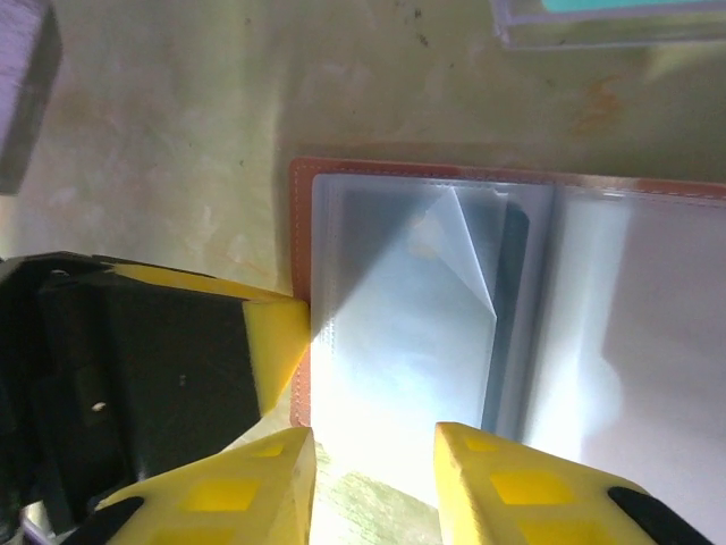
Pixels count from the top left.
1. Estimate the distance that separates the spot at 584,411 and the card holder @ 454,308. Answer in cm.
~4.0 centimetres
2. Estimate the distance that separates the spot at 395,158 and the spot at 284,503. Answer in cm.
~9.9 centimetres
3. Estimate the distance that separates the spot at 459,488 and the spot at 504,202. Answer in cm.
~6.7 centimetres
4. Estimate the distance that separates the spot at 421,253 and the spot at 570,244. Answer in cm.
~3.7 centimetres
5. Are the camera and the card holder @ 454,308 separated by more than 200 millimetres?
No
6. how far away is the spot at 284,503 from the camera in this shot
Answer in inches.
Approximately 2.6 inches.
